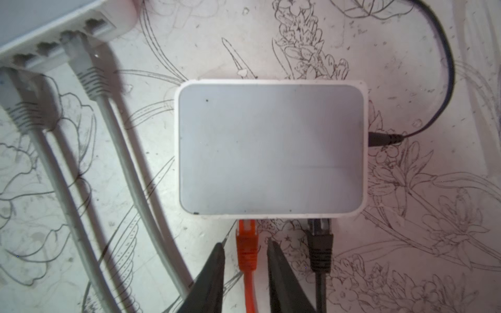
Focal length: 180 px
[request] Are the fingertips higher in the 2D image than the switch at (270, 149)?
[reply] no
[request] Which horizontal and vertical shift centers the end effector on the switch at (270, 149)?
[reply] 1.5 cm to the right, 4.6 cm up
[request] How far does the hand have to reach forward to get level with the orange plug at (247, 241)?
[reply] 0.9 cm
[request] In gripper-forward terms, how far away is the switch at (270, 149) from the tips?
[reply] 2.4 cm
